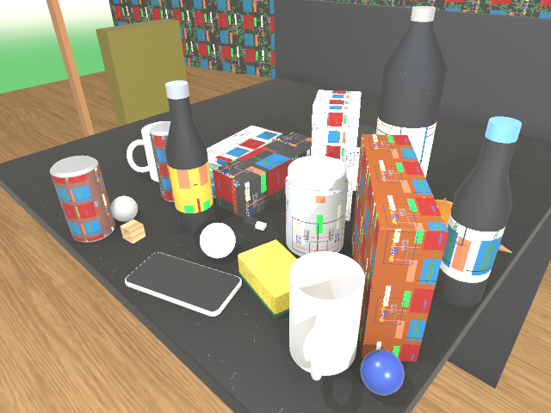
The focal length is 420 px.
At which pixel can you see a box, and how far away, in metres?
(395, 245), 0.372 metres

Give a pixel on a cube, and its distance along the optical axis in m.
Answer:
[133, 231], 0.635 m

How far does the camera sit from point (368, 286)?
0.418 meters

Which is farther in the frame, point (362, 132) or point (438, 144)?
point (438, 144)

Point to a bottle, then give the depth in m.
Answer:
[479, 218], 0.452 m

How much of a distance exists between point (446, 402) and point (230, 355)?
1.100 metres

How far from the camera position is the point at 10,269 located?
1.868 metres

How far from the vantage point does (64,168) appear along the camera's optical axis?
23.53 inches

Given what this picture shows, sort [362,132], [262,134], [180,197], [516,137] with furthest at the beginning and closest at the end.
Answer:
[262,134]
[362,132]
[180,197]
[516,137]

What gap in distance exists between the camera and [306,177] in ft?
1.772

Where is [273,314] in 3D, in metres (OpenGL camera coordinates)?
(-0.003, -0.132, -0.509)

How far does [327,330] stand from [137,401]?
114.5 cm

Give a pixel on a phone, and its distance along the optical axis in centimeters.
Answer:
[184,283], 55.4 centimeters

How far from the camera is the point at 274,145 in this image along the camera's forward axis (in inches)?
30.55

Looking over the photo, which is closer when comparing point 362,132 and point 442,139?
point 362,132

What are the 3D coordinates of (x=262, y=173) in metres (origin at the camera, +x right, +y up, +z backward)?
(-0.022, 0.055, -0.684)

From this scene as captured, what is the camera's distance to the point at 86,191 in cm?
60.4

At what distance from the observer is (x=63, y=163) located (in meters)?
0.610

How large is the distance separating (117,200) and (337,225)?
1.172ft

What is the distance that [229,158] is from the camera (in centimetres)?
80.7

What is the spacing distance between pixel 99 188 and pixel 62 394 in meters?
1.047
